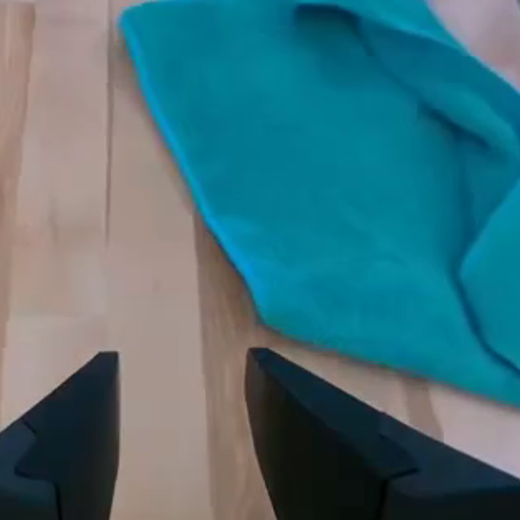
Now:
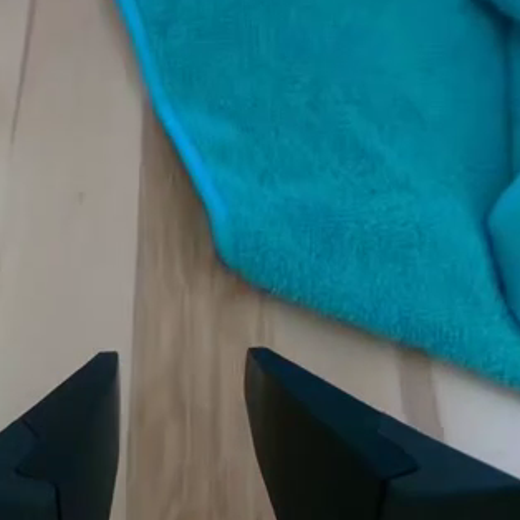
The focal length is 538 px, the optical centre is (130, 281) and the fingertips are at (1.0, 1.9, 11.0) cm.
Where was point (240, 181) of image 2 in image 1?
[269, 263]
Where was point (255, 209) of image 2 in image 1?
[282, 282]
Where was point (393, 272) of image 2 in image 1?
[389, 319]
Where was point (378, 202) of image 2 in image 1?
[373, 270]
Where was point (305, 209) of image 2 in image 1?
[319, 279]
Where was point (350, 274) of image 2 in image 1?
[356, 322]
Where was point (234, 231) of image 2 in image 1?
[268, 299]
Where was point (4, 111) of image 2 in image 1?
[98, 231]
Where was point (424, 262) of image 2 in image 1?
[412, 310]
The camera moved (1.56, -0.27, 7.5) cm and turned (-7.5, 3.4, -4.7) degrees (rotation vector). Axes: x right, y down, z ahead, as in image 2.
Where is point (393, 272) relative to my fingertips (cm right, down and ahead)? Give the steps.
In image 1: (389, 319)
Lens distortion: small
With the camera's turn undone = (389, 319) rotated by (7.5, -3.4, 4.7) degrees = (349, 268)
Parallax in x = 349 - 393 = -44 px
Pixels from centre = 349 - 130 = 219 px
Depth = (focal length * move right - pixels from centre * move ahead) / parallax = (538 * 1.56 - 219 * 7.5) / (-44) = (839.28 - 1642.5) / (-44) = -803.22 / (-44) = 18.3 cm
Right of the camera = (x - centre x) * depth / focal length = (393 - 130) * 18.3 / 538 = 8.9 cm
Down from the camera = (y - centre y) * depth / focal length = (272 - 281) * 18.3 / 538 = -0.3 cm
Offset = (right, down, depth) - fingertips = (8.9, -0.3, 18.3) - (1.0, 1.9, 11.0) = (7.9, -2.2, 7.3) cm
Is that point where the fingertips would close? no
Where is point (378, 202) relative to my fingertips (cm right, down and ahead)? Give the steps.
In image 1: (373, 270)
Lens distortion: small
With the camera's turn undone = (373, 270) rotated by (7.5, -3.4, 4.7) degrees = (340, 219)
Parallax in x = 340 - 378 = -38 px
Pixels from centre = 340 - 130 = 210 px
Depth = (focal length * move right - pixels from centre * move ahead) / parallax = (538 * 1.56 - 210 * 7.5) / (-38) = (839.28 - 1575) / (-38) = -735.72 / (-38) = 19.4 cm
Right of the camera = (x - centre x) * depth / focal length = (378 - 130) * 19.4 / 538 = 8.9 cm
Down from the camera = (y - centre y) * depth / focal length = (202 - 281) * 19.4 / 538 = -2.8 cm
Offset = (right, down, depth) - fingertips = (8.9, -2.8, 19.4) - (1.0, 1.9, 11.0) = (7.9, -4.7, 8.4) cm
Is that point where the fingertips would close? no
